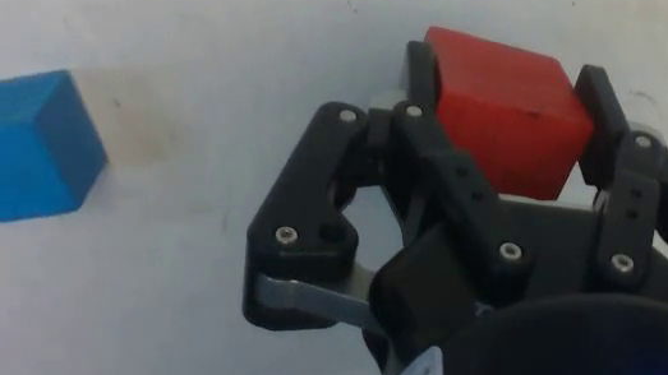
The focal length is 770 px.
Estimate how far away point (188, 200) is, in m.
0.415
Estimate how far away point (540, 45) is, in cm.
36.9
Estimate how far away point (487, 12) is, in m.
0.359
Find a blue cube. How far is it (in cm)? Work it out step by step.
Pixel: (45, 144)
Opposite edges: (53, 72), (53, 214)
Apparent size = 214 - 72 = 142 px
Real size ≈ 6.7 cm
Depth = focal length * real size / apparent size = 770 * 6.7 / 142 = 36.3 cm
